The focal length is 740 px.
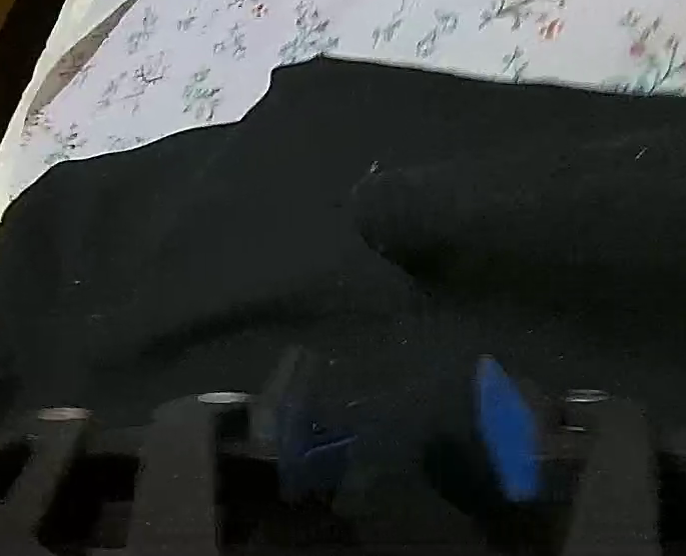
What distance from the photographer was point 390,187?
0.21 m

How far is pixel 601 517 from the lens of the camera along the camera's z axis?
68 millimetres

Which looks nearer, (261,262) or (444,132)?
(444,132)

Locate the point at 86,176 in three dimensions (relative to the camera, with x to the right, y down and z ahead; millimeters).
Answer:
(-159, -59, 437)

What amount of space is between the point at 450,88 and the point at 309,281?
9.4 centimetres

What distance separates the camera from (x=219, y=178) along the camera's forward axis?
354 mm

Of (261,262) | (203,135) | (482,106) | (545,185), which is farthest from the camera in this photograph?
(203,135)

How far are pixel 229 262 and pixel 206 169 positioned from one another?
62 mm

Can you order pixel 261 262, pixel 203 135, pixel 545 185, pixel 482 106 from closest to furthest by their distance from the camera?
pixel 545 185 < pixel 482 106 < pixel 261 262 < pixel 203 135

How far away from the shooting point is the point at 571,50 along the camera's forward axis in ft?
0.89

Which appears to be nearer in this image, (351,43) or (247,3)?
(351,43)

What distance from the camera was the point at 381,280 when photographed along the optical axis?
0.884ft

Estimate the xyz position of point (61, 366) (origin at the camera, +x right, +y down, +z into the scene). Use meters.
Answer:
(-0.160, 0.053, 0.399)

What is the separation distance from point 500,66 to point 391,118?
2.02 inches

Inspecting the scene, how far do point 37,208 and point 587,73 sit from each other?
0.35 meters

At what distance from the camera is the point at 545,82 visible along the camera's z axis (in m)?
0.28

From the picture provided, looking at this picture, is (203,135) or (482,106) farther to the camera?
(203,135)

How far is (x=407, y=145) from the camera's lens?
0.920ft

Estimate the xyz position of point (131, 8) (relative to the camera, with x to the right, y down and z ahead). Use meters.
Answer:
(-0.176, -0.215, 0.559)

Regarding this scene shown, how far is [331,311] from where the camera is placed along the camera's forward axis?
0.925 feet

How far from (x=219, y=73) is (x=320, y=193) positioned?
174 millimetres

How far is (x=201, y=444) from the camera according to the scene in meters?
0.08
